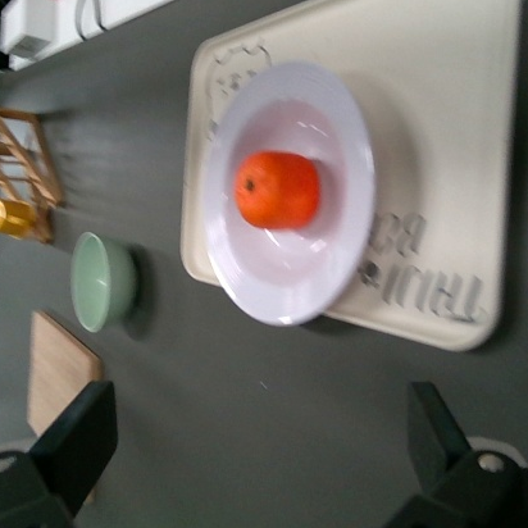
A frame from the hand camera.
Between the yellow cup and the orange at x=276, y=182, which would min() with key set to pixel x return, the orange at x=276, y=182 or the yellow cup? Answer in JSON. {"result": "the yellow cup"}
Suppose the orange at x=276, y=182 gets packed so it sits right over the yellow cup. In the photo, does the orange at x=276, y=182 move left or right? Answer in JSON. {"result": "left"}
